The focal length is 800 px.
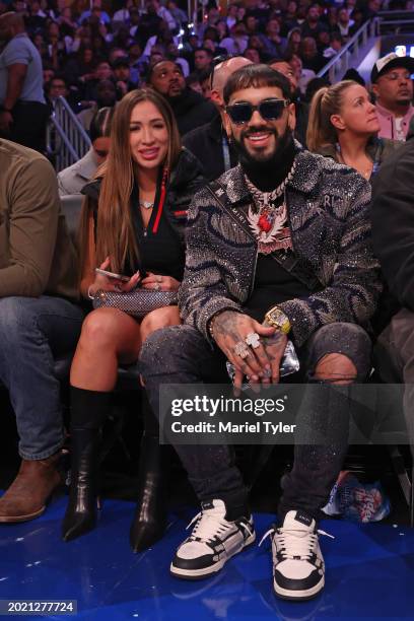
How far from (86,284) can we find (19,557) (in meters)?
1.06

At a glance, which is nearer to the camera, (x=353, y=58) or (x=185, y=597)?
(x=185, y=597)

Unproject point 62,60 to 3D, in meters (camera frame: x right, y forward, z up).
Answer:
(-2.07, 11.52, 3.58)

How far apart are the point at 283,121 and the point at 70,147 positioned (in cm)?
568

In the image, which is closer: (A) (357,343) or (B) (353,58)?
(A) (357,343)

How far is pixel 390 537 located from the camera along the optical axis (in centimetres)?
251

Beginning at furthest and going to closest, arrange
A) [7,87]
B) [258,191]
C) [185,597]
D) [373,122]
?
[7,87] → [373,122] → [258,191] → [185,597]

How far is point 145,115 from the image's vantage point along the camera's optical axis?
9.95 ft

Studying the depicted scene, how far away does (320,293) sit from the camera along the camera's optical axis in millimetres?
2461

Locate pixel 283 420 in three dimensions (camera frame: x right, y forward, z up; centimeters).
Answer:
(23, 240, -33)

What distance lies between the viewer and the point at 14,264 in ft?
9.51

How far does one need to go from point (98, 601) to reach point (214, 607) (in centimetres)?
32

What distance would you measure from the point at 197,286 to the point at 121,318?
0.96 ft

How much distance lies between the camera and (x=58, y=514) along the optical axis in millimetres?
2756

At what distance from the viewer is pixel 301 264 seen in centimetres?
260

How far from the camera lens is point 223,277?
8.71 ft

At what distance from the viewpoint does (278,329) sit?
237cm

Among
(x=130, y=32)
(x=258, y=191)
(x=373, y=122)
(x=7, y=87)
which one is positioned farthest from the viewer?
(x=130, y=32)

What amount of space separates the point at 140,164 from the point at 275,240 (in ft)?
2.44

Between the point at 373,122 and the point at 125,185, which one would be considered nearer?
the point at 125,185

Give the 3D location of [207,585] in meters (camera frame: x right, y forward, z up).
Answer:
(0.00, 2.24, -0.77)

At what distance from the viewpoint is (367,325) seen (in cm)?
260

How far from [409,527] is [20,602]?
1225 mm
